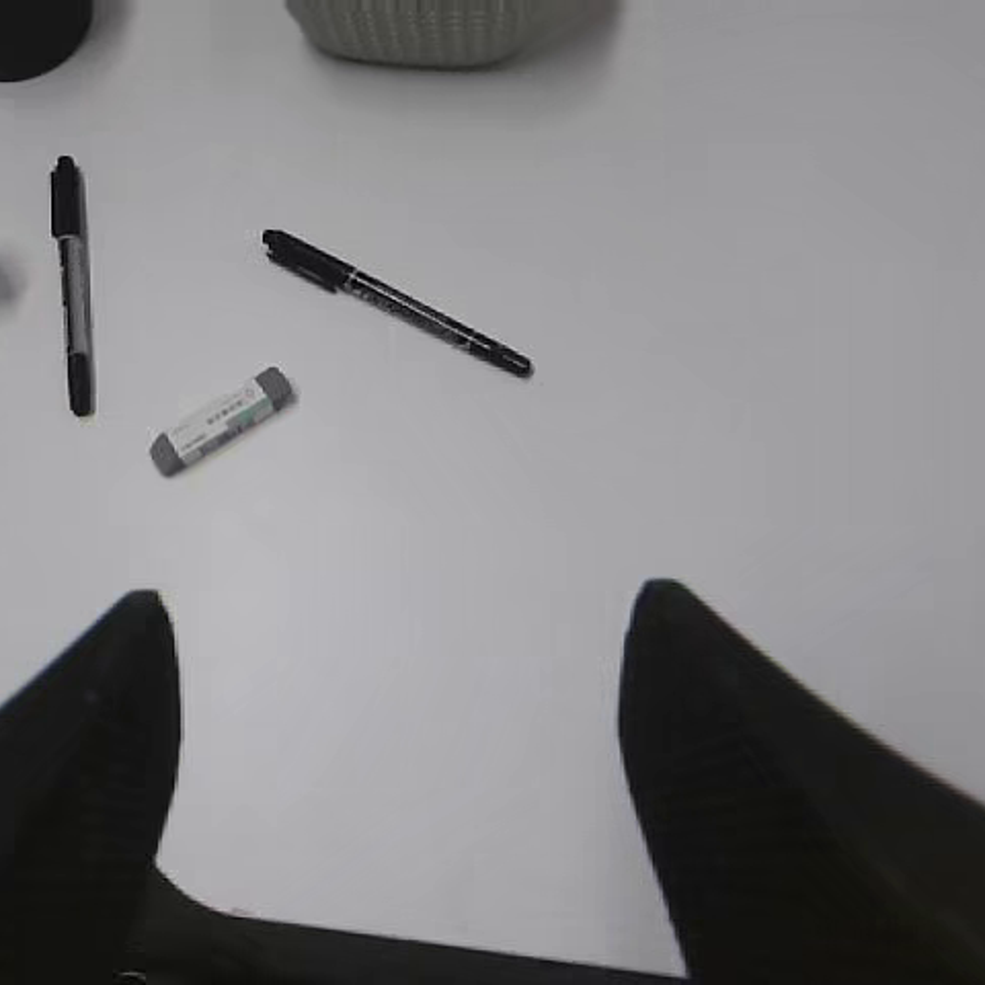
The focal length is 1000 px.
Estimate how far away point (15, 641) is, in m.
0.397
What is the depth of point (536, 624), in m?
0.384
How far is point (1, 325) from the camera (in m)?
0.460
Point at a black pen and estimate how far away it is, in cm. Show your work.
Pixel: (333, 276)
Endpoints: (263, 239), (531, 373)
Apparent span = sqrt((531 - 263)^2 + (373 - 239)^2) = 300 px
Real span ≈ 13.7 cm
Distance = focal length * real span / apparent span = 1000 * 13.7 / 300 = 45.7 cm
